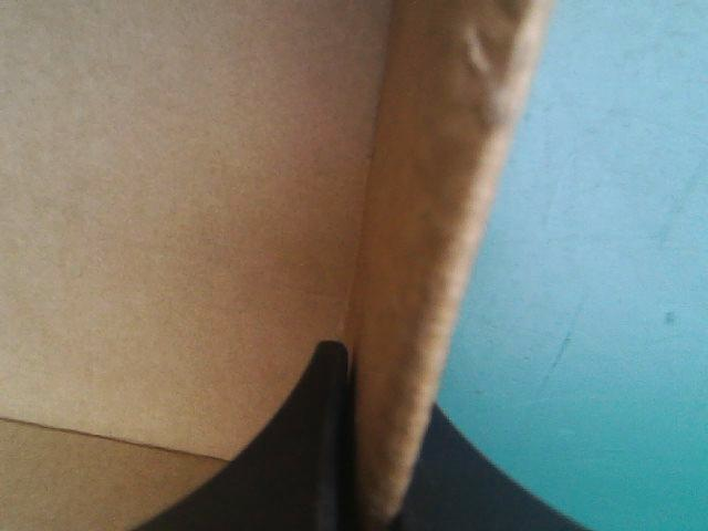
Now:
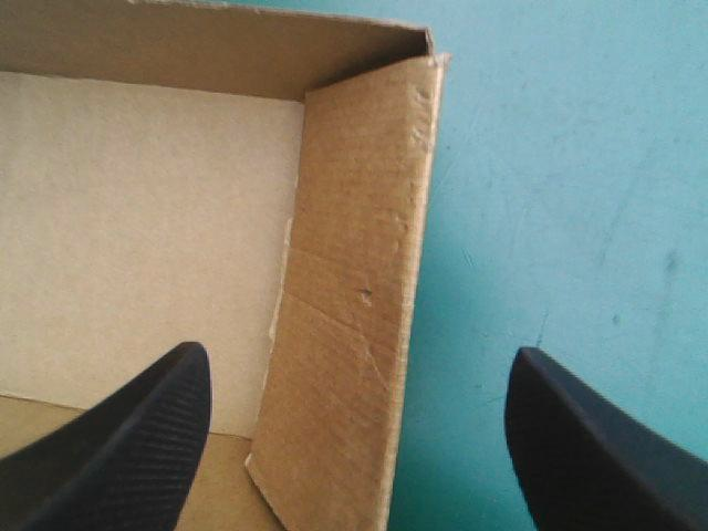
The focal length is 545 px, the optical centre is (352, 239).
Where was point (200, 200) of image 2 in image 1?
[89, 105]
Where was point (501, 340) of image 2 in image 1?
[517, 335]
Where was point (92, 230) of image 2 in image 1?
out of view
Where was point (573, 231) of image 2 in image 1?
[633, 194]
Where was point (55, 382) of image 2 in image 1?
out of view
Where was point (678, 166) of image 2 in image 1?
out of view
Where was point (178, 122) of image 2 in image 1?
out of view
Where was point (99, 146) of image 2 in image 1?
out of view
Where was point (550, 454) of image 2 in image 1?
on the gripper
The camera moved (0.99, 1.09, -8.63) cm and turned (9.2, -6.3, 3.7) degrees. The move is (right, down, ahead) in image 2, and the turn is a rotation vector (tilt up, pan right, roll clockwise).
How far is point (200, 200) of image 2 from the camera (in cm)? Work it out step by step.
Same point in image 1: (89, 105)
Lens distortion: small
Corrected for the turn = (89, 105) rotated by (-9.2, 6.3, -3.7) degrees = (160, 213)
Disparity in x = 160 − 200 = -40 px
Pixels from centre = 160 − 352 = -192 px
Depth = (focal length × move right − pixels from centre × move ahead) / disparity = (545 × 0.99 − (-192) × (-8.63)) / (-40) = (539.55 − 1656.96) / (-40) = -1117.41 / (-40) = 27.9 cm
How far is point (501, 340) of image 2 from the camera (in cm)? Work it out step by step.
Same point in image 1: (517, 335)
Lens distortion: small
Corrected for the turn = (517, 335) rotated by (-9.2, 6.3, -3.7) degrees = (603, 421)
Disparity in x = 603 − 501 = 102 px
Pixels from centre = 603 − 352 = 251 px
Depth = (focal length × move right − pixels from centre × move ahead) / disparity = (545 × 0.99 − 251 × (-8.63)) / 102 = (539.55 − (-2166.13)) / 102 = 2705.68 / 102 = 26.5 cm
